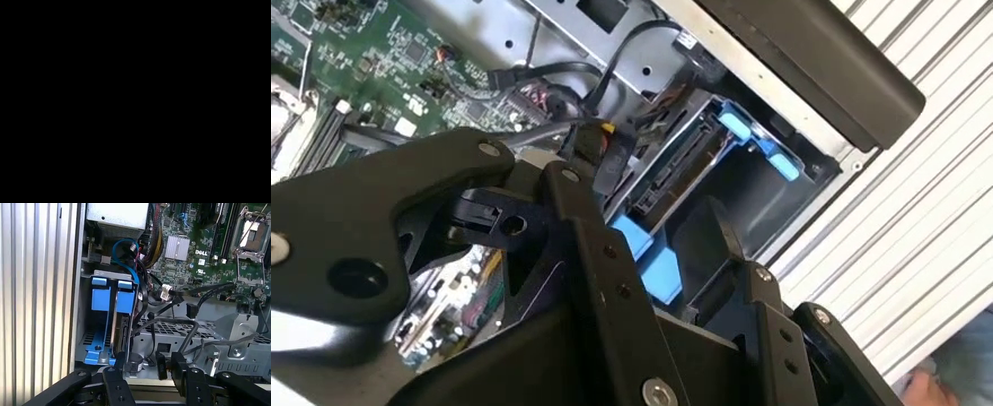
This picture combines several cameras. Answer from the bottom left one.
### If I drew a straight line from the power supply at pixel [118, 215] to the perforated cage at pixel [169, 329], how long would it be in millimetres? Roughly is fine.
218 millimetres

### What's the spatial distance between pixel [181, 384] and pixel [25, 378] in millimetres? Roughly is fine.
400 millimetres

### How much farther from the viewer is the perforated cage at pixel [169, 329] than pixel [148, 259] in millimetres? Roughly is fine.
50 millimetres

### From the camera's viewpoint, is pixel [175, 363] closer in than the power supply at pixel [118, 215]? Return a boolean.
true

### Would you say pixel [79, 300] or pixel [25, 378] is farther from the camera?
pixel [25, 378]

